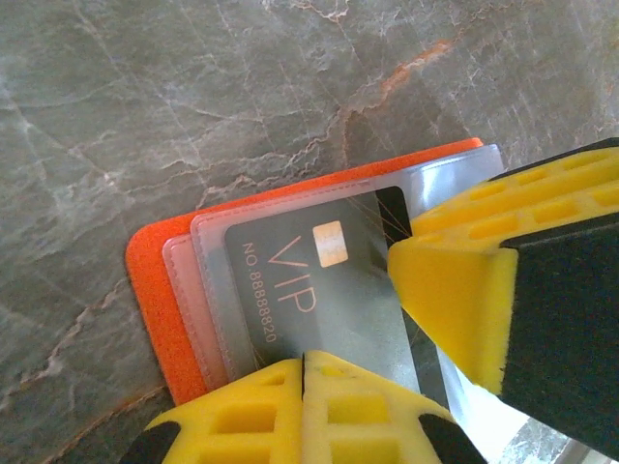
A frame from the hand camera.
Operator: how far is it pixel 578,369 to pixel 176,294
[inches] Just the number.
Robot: 3.2
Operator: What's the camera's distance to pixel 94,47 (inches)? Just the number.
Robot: 3.3
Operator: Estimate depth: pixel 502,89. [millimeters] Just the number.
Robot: 183
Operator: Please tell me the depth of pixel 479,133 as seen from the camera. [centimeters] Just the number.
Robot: 16.6
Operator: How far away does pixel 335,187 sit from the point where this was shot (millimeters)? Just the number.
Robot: 108
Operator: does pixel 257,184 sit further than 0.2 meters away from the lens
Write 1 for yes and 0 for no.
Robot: 0
